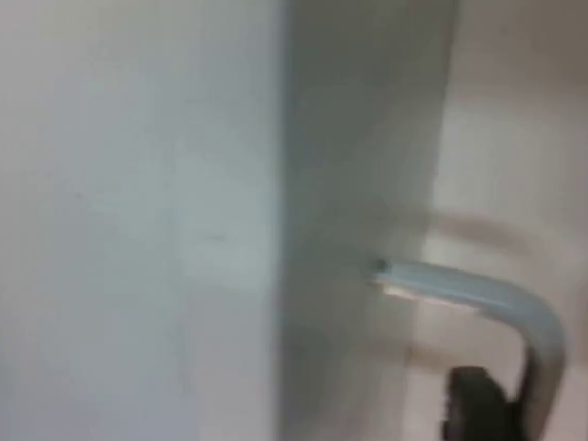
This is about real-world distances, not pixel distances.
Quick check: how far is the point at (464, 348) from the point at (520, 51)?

2.5 inches

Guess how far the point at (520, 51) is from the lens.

4.4 inches

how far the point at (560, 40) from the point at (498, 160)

0.9 inches

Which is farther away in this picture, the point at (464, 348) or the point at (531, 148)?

the point at (464, 348)

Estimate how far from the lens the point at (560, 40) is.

4.2 inches

